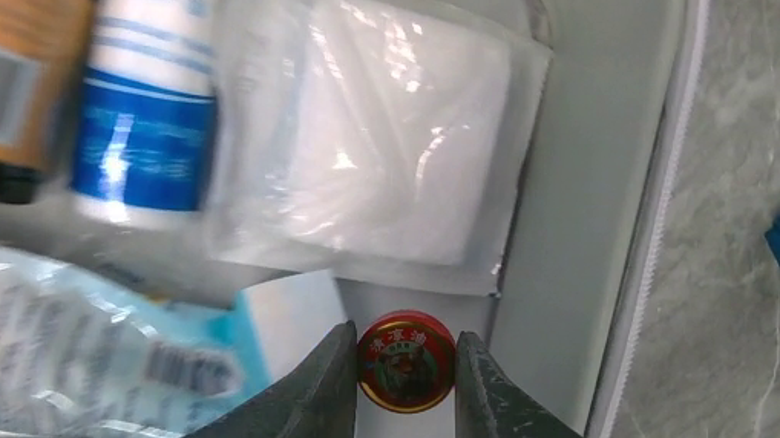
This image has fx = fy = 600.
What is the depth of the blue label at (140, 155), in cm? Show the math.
Physical size ≈ 3.2 cm
Edges: (133, 205), (151, 87)
Apparent size = √((151 − 133)² + (205 − 87)²) = 119 px
Distance = focal length × physical size ÷ apparent size = 600 × 3.2 ÷ 119 = 16.1 cm
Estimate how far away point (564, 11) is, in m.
0.19
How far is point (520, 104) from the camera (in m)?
0.20
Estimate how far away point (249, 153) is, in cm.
18.6
